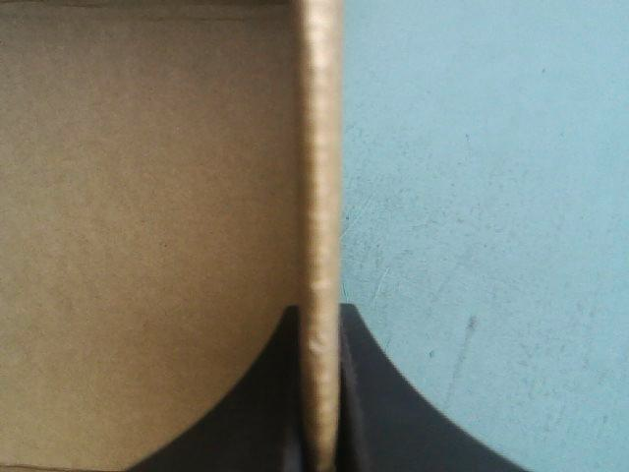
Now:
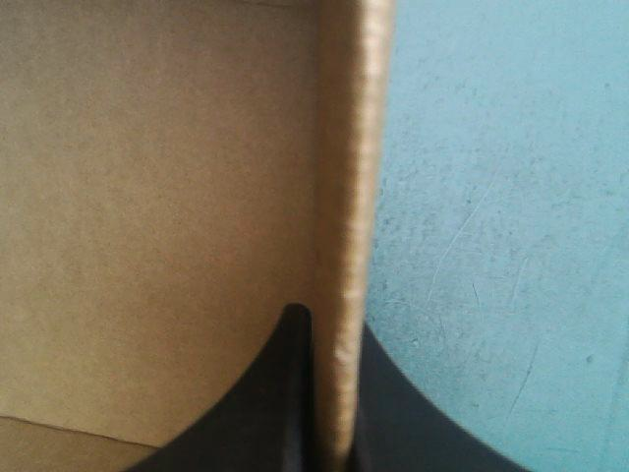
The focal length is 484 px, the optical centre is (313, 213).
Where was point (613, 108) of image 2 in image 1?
[466, 152]
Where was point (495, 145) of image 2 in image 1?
[370, 174]
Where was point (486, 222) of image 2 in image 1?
[357, 235]
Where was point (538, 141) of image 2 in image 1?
[404, 173]
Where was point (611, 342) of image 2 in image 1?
[451, 339]
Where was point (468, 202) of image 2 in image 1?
[344, 217]
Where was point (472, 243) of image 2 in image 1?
[345, 251]
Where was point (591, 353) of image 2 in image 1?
[433, 347]
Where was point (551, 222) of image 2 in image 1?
[410, 239]
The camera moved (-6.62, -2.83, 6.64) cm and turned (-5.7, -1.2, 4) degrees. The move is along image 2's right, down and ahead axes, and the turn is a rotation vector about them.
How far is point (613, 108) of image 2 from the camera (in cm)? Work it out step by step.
In image 1: (466, 152)
Lens distortion: small
Without the rotation = (466, 152) rotated by (5.7, 1.2, -4) degrees = (474, 90)
Disparity in x = 474 − 613 = -139 px
Pixels from centre = 474 − 313 = 161 px
Depth = (focal length × move right − pixels from centre × move ahead) ÷ disparity = (484 × (-6.62) − 161 × 6.64) ÷ (-139) = (-3204.08 − 1069.04) ÷ (-139) = -4273.12 ÷ (-139) = 30.7 cm
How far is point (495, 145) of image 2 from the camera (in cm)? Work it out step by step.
In image 1: (370, 174)
Lens distortion: small
Without the rotation = (370, 174) rotated by (5.7, 1.2, -4) degrees = (377, 121)
Disparity in x = 377 − 495 = -118 px
Pixels from centre = 377 − 313 = 64 px
Depth = (focal length × move right − pixels from centre × move ahead) ÷ disparity = (484 × (-6.62) − 64 × 6.64) ÷ (-118) = (-3204.08 − 424.96) ÷ (-118) = -3629.04 ÷ (-118) = 30.8 cm
